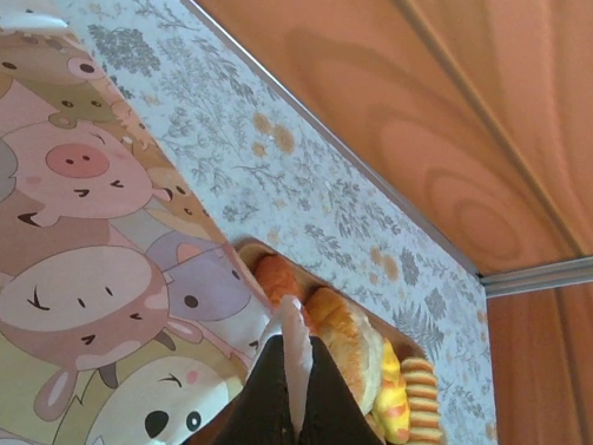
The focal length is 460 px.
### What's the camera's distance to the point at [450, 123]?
about 26.4in

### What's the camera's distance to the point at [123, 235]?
about 7.5in

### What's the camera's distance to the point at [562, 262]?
about 36.1in

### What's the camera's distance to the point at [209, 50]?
about 20.4in

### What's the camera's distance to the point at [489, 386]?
about 33.4in

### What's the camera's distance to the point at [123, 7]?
about 17.3in

